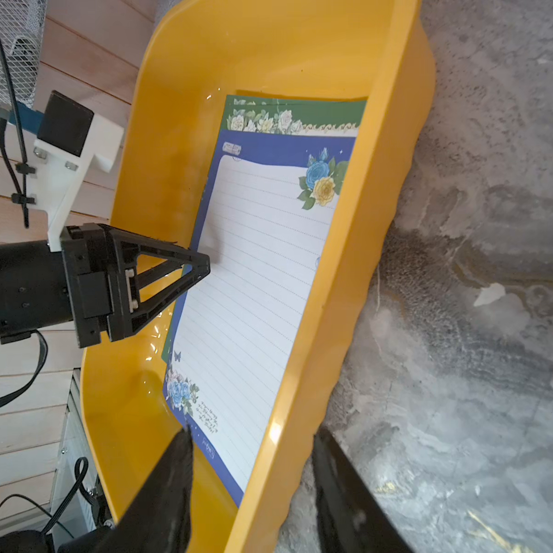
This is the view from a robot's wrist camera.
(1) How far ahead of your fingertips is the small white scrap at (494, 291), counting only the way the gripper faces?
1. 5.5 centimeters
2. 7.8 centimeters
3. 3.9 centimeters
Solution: 1
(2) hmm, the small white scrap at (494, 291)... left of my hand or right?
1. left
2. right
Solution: 2
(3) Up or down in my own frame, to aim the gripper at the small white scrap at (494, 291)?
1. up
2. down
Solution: 1
